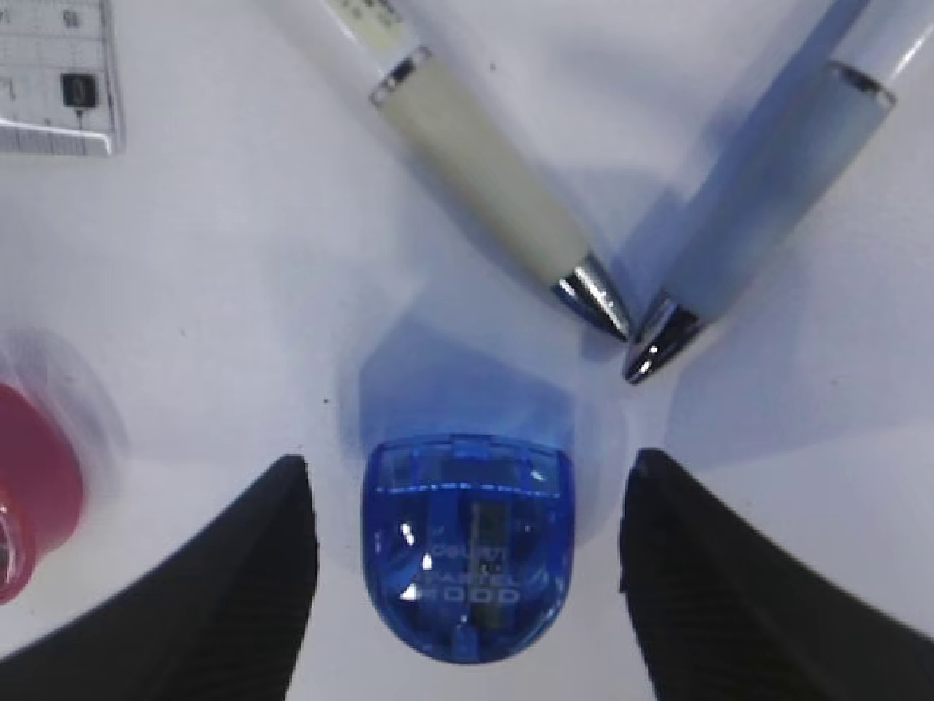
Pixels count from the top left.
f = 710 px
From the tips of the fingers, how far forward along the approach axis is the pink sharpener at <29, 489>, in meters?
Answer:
0.006 m
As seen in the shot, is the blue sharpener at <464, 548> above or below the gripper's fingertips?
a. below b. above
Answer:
a
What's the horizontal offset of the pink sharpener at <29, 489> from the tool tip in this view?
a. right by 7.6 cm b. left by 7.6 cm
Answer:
b
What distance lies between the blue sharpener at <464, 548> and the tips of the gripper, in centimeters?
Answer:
1.3 cm
